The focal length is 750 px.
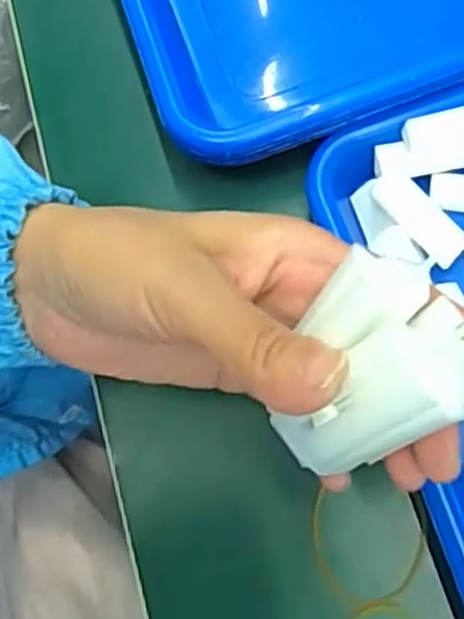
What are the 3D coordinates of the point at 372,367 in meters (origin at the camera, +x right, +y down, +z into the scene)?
(0.038, 0.015, 0.205)

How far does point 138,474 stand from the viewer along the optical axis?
0.324m

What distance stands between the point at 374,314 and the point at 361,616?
15.5 cm

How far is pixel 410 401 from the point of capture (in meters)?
0.198

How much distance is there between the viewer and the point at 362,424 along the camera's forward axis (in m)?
0.211

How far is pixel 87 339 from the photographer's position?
25.6 centimetres

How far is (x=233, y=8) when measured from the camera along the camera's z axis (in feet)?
1.165

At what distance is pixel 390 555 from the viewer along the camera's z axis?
31.4 cm

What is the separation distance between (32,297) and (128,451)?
9.2cm

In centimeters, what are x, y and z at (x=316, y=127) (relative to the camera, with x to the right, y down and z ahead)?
(3.6, -7.9, 31.8)

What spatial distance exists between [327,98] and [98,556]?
0.756 ft

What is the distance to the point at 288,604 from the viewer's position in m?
0.316

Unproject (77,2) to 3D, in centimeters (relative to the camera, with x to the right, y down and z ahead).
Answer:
(-18.5, -36.7, 88.1)

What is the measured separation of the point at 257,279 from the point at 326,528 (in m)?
0.129

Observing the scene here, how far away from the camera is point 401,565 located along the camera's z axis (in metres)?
0.313

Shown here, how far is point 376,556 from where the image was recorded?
0.315 metres

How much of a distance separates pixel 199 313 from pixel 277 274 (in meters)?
0.034

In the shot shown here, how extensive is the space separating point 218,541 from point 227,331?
5.46 inches
